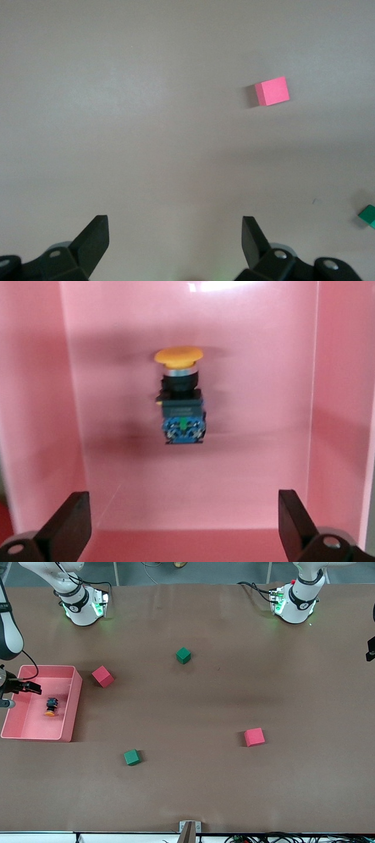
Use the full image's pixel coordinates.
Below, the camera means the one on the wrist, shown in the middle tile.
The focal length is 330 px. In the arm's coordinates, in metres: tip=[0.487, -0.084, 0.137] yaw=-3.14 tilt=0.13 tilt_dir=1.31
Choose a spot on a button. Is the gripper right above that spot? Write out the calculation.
Button: at (180, 395)
Where the gripper would land: (195, 419)
Gap right in the image ≈ -0.012 m
Gap up in the image ≈ 0.019 m
Image right, in the arm's axes = (cos(yaw), sin(yaw)) = (cos(-3.14), sin(-3.14)) = (-1.000, -0.002)
Image up, in the arm's axes = (-sin(yaw), cos(yaw)) = (0.002, -1.000)
Move = gap right * image right + gap up * image up = -0.012 * (-1.000, -0.002) + 0.019 * (0.002, -1.000) = (0.012, -0.019) m
New position = tip + move = (0.487, -0.084) + (0.012, -0.019) = (0.499, -0.103) m
Distance to move = sqrt(0.012^2 + (-0.019)^2) = 0.022 m
Lined up (within 0.02 m)? 0.022 >= 0.02, so no
